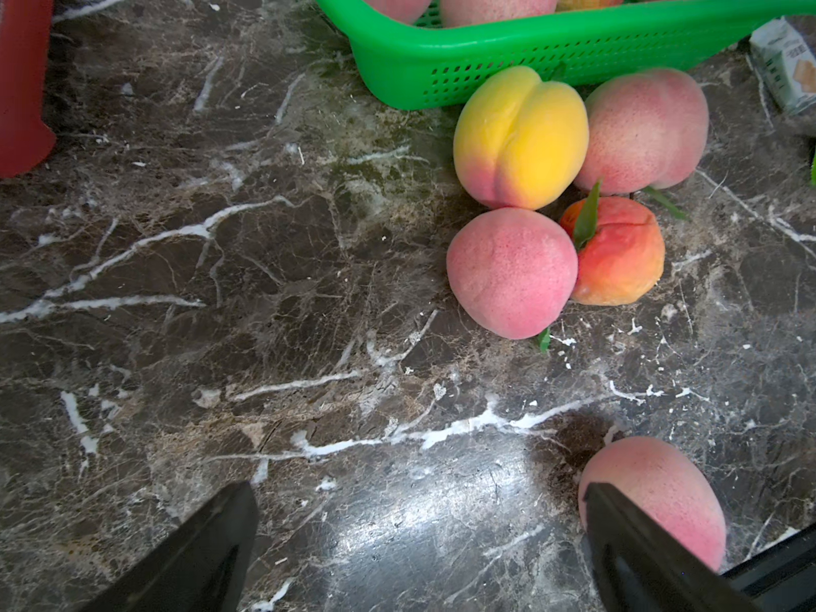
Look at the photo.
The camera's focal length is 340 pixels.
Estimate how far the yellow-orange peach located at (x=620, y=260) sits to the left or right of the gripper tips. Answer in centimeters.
About 12.2 cm right.
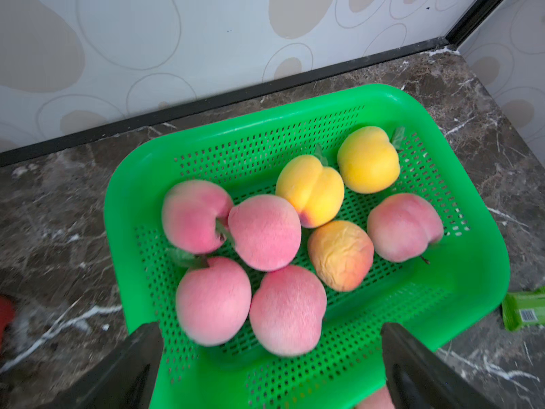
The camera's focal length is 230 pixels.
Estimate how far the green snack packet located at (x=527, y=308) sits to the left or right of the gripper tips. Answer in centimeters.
About 36.6 cm right.
